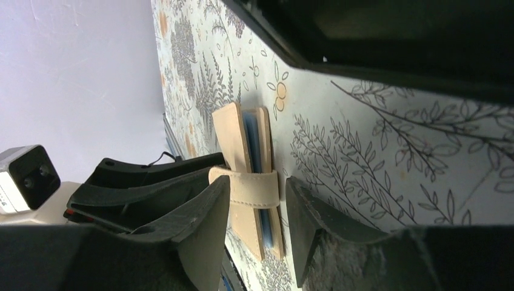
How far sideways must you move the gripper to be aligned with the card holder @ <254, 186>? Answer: 0.1 inches left
